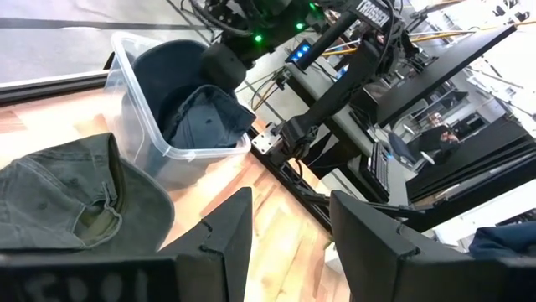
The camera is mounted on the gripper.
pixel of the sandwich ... sandwich not found
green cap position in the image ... (76, 201)
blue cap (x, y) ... (197, 110)
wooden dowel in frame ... no
